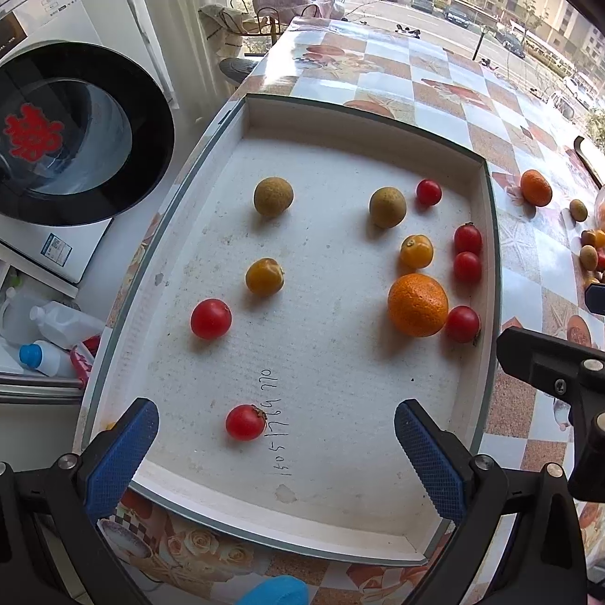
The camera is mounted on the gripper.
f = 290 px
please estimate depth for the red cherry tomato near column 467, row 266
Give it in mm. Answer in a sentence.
The distance between the lens and the red cherry tomato near column 467, row 266 is 159 mm.
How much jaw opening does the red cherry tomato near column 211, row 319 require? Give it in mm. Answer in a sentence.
Edge to edge, the red cherry tomato near column 211, row 319 spans 23 mm.
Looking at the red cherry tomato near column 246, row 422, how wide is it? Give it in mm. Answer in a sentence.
Side to side, the width of the red cherry tomato near column 246, row 422 is about 21 mm.
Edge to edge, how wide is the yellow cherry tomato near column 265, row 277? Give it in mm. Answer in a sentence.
The width across the yellow cherry tomato near column 265, row 277 works out to 22 mm.
